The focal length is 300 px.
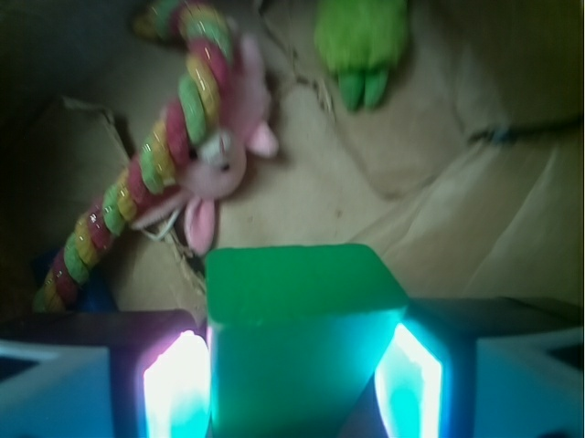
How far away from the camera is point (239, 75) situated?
136 mm

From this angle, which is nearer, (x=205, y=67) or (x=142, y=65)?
(x=205, y=67)

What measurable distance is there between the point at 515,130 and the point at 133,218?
0.187 meters

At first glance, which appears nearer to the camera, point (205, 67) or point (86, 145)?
point (205, 67)

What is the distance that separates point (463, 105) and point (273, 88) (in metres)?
0.101

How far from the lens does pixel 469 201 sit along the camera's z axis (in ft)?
0.492

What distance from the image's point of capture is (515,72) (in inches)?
4.66

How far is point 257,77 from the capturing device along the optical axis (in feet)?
0.468

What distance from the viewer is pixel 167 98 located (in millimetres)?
165

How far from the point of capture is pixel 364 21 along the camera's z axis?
13.2cm

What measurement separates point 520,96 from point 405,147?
0.056m

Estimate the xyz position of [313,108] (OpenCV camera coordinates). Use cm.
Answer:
(2.0, -6.4, 16.8)

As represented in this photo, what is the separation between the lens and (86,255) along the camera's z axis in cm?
14.2

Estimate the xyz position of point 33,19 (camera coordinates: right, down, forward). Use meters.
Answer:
(-0.120, -0.100, 0.130)

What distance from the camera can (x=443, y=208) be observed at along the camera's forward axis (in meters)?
0.153

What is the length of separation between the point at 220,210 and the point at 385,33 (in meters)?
0.120

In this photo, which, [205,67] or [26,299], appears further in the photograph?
[26,299]

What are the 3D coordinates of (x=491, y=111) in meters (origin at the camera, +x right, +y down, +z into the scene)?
(0.102, -0.053, 0.137)

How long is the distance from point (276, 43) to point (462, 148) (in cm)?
11.6

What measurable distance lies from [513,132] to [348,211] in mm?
87

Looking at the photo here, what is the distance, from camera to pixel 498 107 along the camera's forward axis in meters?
0.134
